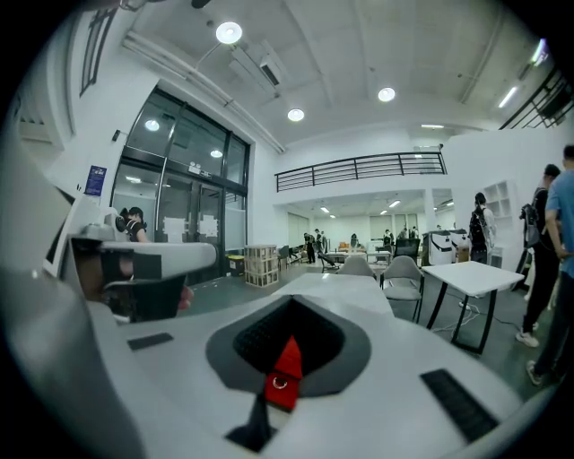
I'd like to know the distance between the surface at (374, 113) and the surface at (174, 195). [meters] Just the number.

6.482

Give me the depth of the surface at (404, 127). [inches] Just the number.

134.2

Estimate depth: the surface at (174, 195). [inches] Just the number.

92.0

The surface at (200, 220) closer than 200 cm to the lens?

no

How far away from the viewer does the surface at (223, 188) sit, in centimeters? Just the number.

349.9

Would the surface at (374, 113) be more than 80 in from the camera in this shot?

yes

